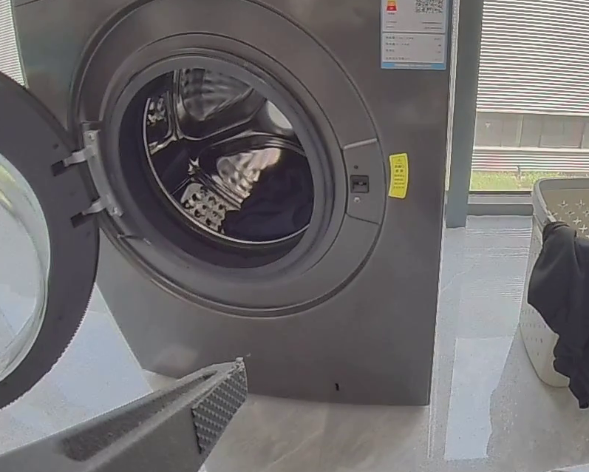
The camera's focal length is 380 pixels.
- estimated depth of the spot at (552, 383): 24.1 in
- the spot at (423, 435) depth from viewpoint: 24.5 in
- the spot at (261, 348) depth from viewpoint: 25.7 in
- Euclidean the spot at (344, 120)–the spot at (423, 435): 21.7 in
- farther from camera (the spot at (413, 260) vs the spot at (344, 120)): the spot at (413, 260)
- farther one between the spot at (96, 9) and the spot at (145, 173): the spot at (145, 173)
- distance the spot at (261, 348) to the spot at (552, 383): 21.4 in
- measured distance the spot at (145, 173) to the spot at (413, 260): 16.3 in
